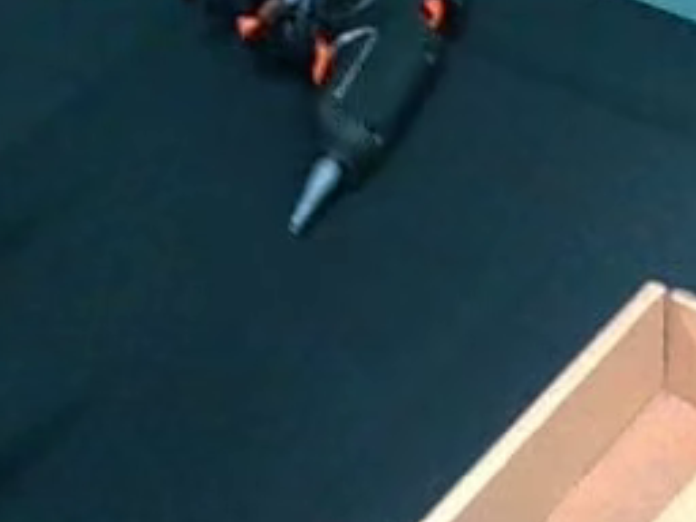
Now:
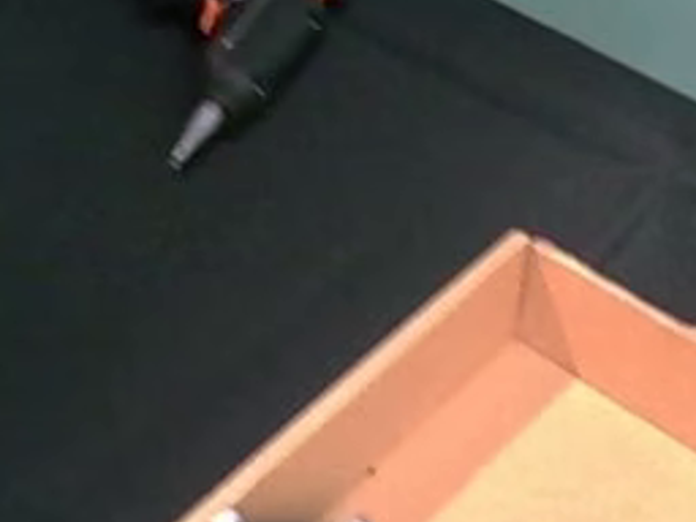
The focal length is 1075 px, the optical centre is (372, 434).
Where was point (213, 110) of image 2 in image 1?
[328, 166]
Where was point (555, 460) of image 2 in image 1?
out of view
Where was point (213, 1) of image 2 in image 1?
[324, 48]
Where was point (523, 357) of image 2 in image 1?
[674, 411]
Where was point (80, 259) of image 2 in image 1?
[208, 341]
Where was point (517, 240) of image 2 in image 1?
[655, 293]
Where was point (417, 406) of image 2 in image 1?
[557, 482]
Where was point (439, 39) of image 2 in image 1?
[566, 51]
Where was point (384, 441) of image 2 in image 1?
out of view
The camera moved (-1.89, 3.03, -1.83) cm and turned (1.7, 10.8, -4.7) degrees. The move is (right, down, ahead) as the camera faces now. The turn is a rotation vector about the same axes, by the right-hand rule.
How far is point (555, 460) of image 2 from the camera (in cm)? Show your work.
Match in image 1: out of view, so can't triangulate
Depth: about 30.0 cm
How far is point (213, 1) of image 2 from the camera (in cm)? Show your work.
Match in image 1: (324, 48)
Lens distortion: small
Without the rotation = (324, 48) rotated by (-1.7, -10.8, 4.7) degrees = (150, 64)
Disparity in x = 150 - 213 = -63 px
Pixels from centre = 150 - 372 = -222 px
Depth = (focal length * move right - pixels from centre * move ahead) / disparity = (1075 * (-1.89) - (-222) * (-1.83)) / (-63) = (-2031.75 - 406.26) / (-63) = -2438.01 / (-63) = 38.7 cm
